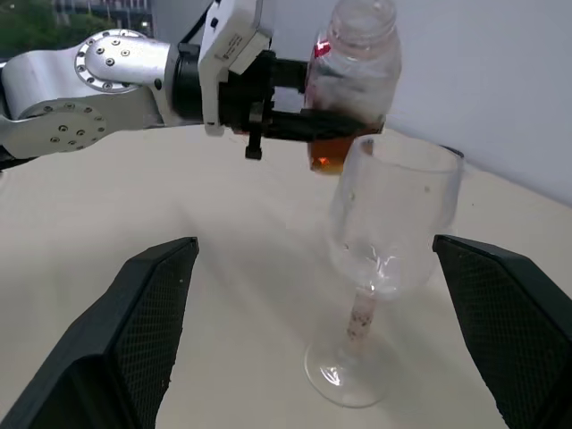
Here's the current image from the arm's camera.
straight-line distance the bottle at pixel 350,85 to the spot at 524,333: 22.0 cm
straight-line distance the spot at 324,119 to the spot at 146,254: 21.1 cm
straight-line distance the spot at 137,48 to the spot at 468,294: 27.3 cm
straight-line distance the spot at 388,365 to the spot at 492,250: 22.2 cm
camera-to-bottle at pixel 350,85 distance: 25.3 cm
